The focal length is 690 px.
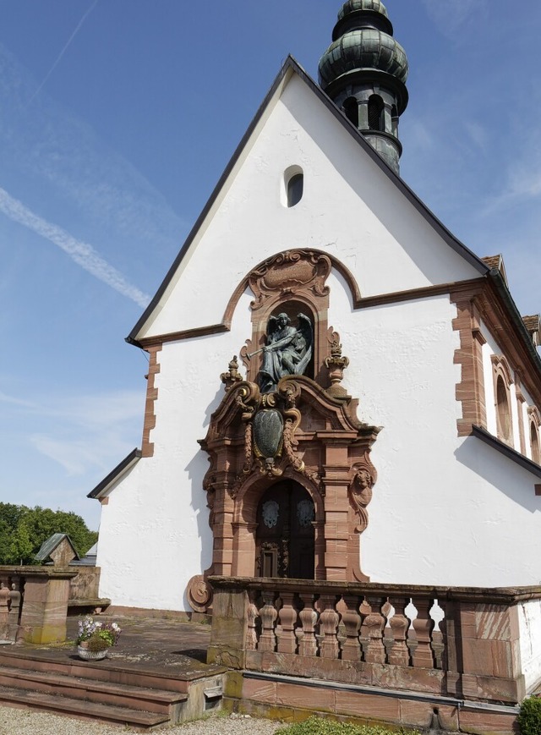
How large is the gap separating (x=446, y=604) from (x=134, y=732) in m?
3.29

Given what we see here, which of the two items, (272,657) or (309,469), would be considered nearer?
(272,657)

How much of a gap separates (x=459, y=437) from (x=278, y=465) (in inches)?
129

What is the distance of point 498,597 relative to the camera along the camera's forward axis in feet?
20.8

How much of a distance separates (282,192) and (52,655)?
10234 millimetres

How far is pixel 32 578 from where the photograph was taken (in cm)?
1021

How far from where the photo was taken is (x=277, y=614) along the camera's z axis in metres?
7.74

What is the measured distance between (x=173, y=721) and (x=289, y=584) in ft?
5.90

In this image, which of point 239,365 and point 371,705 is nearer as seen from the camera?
point 371,705

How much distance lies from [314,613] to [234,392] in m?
6.32

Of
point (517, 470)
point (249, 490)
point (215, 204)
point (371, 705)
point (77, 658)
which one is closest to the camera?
point (371, 705)

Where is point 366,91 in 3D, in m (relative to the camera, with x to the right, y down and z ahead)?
(2.76, -7.94, 19.98)

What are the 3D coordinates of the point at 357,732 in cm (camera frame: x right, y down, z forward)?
(79, 328, 624)

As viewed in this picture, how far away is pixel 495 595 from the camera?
6355mm

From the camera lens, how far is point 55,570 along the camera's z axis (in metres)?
10.0

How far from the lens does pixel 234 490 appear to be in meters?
13.2

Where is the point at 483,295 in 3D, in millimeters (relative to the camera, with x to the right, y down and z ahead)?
(3799, -1279, 12344)

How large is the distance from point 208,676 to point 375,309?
7587mm

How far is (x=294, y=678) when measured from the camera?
7.27 m

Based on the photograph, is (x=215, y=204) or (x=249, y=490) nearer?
(x=249, y=490)

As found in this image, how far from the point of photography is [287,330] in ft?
44.9

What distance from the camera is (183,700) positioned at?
23.5 feet

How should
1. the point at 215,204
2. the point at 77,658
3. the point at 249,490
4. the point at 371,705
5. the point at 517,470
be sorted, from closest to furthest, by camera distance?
the point at 371,705
the point at 77,658
the point at 517,470
the point at 249,490
the point at 215,204
